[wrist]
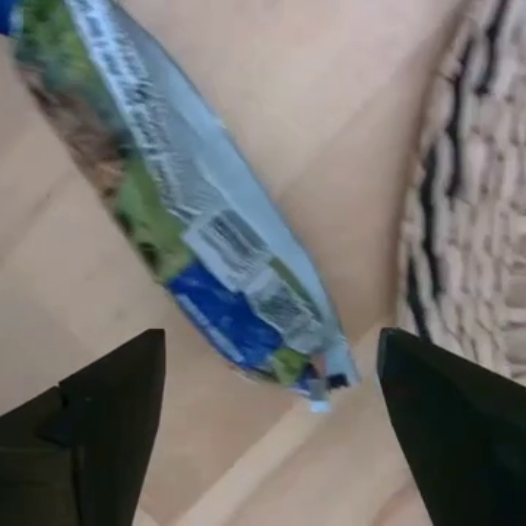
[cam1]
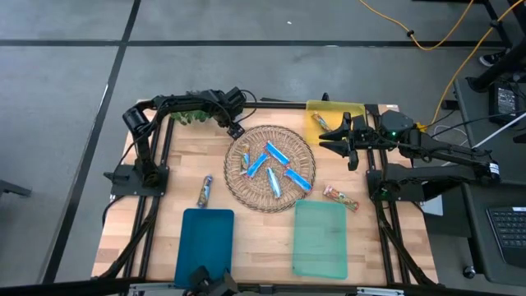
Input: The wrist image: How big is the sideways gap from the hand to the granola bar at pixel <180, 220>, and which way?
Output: About 1.8 cm left.
